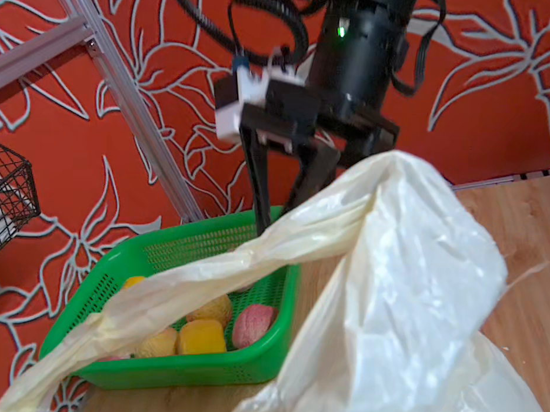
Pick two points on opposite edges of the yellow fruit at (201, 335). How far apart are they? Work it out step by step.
Real size ~ 5.8 cm
Opposite edges: (178, 337), (223, 335)
Size in the image = sqrt((223 - 178)**2 + (337 - 335)**2) = 45 px
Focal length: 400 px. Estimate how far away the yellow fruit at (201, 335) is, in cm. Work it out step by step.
Depth = focal length * real size / size in the image = 400 * 5.8 / 45 = 51.6 cm
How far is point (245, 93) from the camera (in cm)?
26.1
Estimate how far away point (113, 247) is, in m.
0.717
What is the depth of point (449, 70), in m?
0.602
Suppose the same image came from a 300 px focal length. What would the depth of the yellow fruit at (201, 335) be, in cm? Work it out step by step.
Depth = focal length * real size / size in the image = 300 * 5.8 / 45 = 38.7 cm
